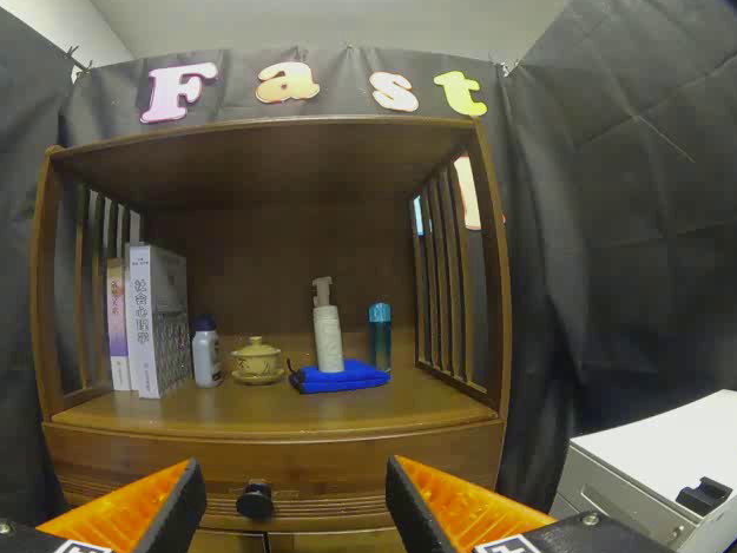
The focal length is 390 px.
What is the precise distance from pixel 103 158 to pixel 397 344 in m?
0.619

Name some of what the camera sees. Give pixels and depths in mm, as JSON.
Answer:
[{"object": "yellow lidded pot", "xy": [257, 361], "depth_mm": 567}, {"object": "folded blue cloth", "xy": [342, 377], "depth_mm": 548}, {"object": "pump bottle", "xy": [328, 328], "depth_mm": 632}, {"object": "small white bottle", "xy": [206, 353], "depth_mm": 543}, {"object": "teal bottle", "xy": [379, 336], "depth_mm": 638}, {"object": "countertop stand books", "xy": [149, 321], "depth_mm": 465}]

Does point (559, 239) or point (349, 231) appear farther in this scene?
point (559, 239)

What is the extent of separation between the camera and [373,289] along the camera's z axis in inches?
29.10

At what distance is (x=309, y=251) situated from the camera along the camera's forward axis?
2.383 ft

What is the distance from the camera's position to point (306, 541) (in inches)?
13.20

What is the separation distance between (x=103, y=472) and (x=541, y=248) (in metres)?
1.339

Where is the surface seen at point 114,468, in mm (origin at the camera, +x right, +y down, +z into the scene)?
(-273, 248, 311)

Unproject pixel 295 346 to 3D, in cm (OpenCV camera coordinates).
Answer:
(-13.4, 14.9, 69.9)

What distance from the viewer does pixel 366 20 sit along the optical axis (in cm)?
206.0

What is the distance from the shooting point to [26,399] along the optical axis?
0.648 metres

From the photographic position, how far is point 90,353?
1.431 ft

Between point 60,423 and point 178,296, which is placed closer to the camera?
point 60,423

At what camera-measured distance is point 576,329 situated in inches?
41.47

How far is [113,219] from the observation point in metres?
0.532

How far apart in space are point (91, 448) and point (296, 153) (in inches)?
19.69

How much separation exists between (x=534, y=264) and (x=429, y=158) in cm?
87.5

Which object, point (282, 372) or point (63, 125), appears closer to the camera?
point (282, 372)
